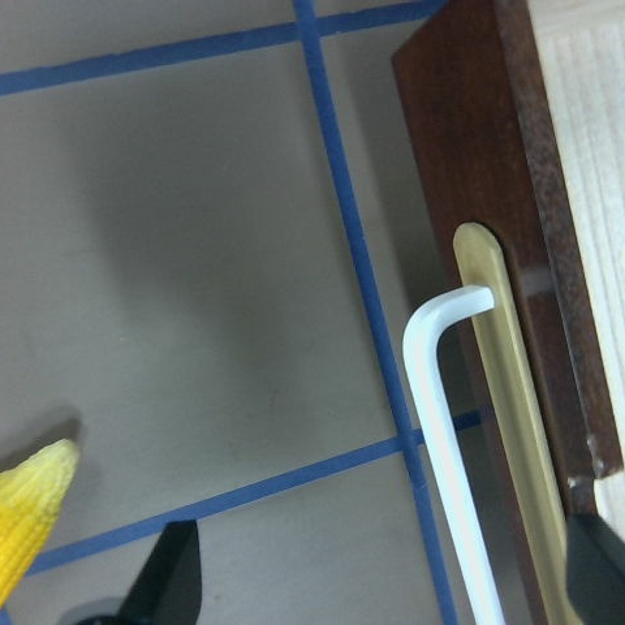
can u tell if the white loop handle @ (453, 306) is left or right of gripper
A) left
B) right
B)
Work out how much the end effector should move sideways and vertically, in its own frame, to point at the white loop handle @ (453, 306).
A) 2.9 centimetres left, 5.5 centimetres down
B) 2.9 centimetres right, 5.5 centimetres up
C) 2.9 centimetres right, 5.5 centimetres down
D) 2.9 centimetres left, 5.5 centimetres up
B)
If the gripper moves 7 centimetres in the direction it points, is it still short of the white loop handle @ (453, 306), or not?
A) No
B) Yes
A)
